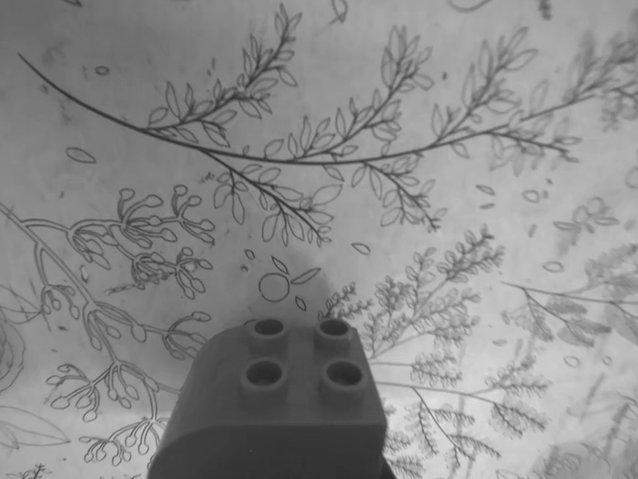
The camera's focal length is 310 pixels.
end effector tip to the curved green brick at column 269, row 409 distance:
1.8 inches
